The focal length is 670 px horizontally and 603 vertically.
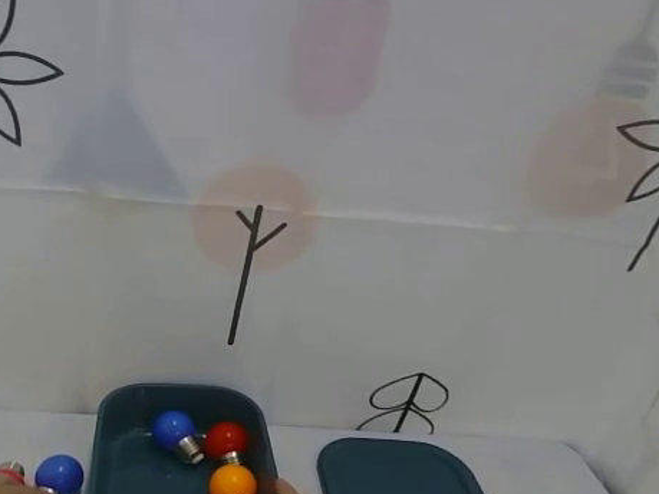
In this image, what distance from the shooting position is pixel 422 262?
67.7 centimetres

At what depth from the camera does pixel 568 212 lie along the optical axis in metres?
0.670

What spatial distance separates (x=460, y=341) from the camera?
2.403ft

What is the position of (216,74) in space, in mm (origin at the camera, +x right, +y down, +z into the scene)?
(-93, -157, 548)

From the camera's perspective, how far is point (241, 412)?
0.662m

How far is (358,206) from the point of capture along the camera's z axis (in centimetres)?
63.4

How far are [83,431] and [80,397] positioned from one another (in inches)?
1.78

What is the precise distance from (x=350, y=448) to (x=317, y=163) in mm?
347

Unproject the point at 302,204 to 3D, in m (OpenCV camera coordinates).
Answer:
(-0.026, -0.043, 0.623)

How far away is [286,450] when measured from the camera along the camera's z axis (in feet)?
2.329

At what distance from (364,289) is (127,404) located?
266 millimetres

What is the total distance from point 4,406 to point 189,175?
0.362m

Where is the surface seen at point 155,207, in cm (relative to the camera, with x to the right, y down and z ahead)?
(-15.8, -4.0, 59.7)

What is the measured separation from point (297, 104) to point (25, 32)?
9.01 inches

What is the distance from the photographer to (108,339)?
66.2 cm

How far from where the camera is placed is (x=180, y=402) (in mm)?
669

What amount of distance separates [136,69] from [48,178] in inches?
5.20

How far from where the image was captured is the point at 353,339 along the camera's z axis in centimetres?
71.2
